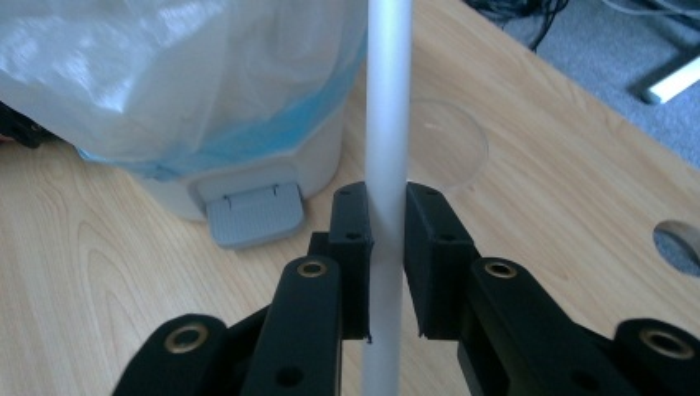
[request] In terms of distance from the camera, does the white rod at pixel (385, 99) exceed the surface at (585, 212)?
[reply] no
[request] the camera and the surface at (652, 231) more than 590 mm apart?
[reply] no
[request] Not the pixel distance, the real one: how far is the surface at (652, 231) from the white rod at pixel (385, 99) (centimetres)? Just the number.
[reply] 32.3
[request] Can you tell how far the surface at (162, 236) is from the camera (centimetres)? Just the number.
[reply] 28.1
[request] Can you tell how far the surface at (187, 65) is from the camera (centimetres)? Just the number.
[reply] 12.3
